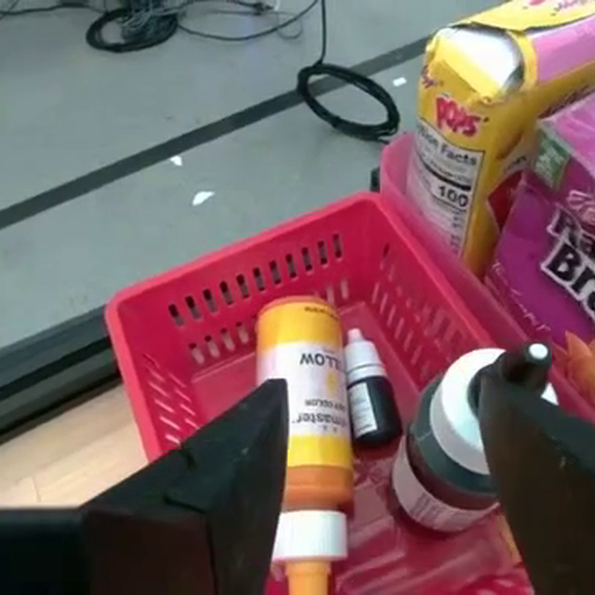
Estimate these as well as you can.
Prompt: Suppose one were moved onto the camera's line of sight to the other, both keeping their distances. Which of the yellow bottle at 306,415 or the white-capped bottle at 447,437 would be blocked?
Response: The yellow bottle

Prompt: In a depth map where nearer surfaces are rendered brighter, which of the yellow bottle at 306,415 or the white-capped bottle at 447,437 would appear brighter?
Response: The white-capped bottle

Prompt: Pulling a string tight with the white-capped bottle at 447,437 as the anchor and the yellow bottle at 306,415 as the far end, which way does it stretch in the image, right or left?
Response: Left

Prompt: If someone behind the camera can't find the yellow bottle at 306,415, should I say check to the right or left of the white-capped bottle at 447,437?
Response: Left

